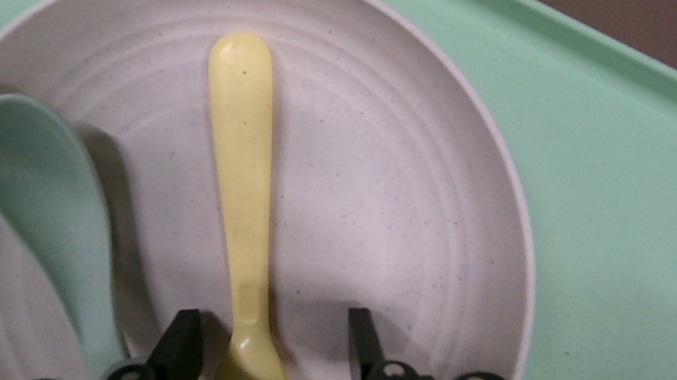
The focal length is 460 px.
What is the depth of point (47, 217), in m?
0.146
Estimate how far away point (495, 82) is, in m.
0.164
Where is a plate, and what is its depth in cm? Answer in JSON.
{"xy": [401, 223], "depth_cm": 15.9}
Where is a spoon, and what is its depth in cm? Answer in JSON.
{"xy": [28, 162], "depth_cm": 14.6}
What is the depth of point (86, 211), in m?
0.146
